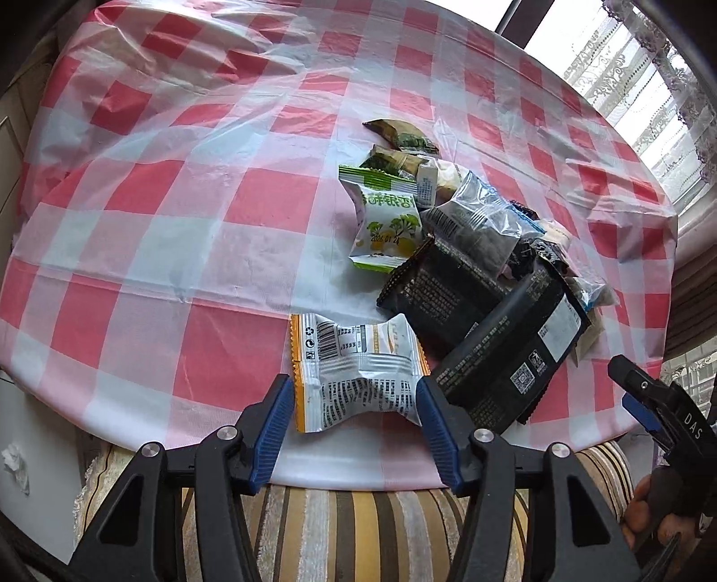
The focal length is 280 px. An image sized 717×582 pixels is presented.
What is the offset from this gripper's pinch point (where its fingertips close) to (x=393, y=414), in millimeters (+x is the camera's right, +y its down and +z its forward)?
(21, 22, 9)

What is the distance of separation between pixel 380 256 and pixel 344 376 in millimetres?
77

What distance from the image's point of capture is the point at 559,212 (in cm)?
27.9

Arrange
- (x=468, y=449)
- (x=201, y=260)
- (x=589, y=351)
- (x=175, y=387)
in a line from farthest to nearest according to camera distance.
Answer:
1. (x=589, y=351)
2. (x=201, y=260)
3. (x=175, y=387)
4. (x=468, y=449)

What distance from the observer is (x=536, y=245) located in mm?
171

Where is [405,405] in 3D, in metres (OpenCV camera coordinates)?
(0.024, 0.044, 0.120)

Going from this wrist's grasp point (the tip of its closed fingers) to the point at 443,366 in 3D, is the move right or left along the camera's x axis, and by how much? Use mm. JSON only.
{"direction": "right", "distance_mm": 48}

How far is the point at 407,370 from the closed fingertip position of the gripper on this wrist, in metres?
0.026

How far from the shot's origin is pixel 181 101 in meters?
0.198

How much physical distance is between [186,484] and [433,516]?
111mm

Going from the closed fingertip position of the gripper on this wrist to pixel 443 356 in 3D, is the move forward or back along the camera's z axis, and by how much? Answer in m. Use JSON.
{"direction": "forward", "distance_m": 0.026}

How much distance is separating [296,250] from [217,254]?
0.049 meters

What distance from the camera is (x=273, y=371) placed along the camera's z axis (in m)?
0.135

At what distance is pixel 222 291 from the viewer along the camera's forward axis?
143mm

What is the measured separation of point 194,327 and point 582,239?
0.443 m

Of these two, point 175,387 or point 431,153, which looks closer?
point 175,387

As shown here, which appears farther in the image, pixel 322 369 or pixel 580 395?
pixel 580 395

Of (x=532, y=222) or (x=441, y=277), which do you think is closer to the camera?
(x=441, y=277)

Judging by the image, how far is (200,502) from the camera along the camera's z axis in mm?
43

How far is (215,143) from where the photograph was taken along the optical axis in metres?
0.183

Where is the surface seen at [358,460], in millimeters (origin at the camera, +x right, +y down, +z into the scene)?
(3, 77, 126)

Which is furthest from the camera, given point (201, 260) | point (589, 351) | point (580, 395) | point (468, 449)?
point (589, 351)

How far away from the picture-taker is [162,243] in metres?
0.143

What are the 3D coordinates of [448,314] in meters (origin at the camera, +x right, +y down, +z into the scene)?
(0.054, 0.003, 0.152)

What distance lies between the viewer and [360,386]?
0.393 feet

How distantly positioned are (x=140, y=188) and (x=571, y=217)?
0.495m

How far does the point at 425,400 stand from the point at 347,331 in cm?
5.1
